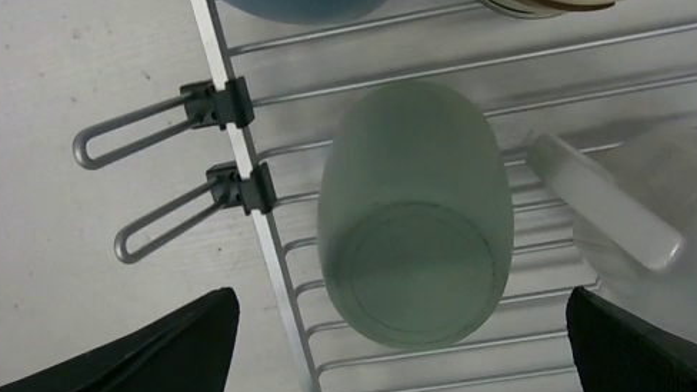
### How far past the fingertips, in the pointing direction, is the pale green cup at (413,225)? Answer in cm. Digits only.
1.1

